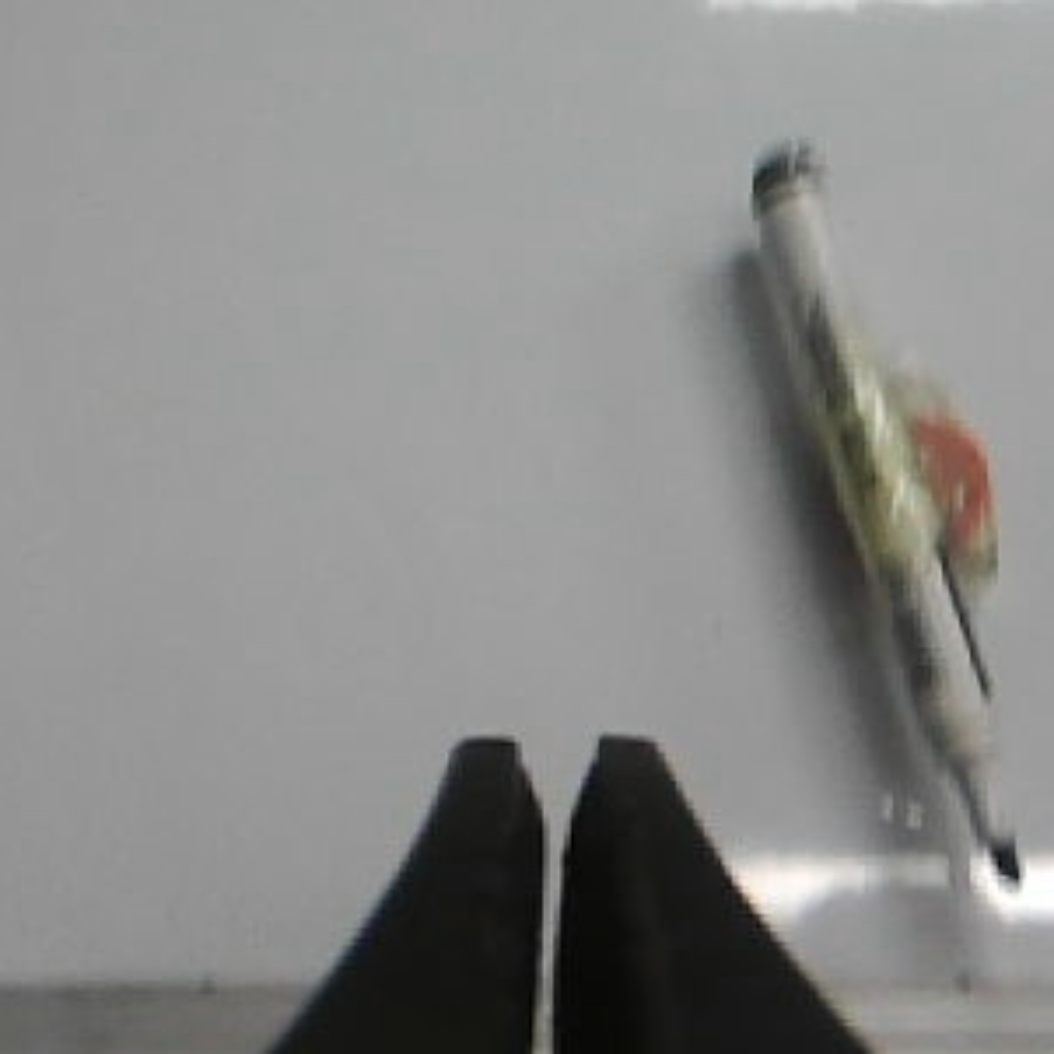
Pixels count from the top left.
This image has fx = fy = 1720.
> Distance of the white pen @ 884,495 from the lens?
about 31.6 cm
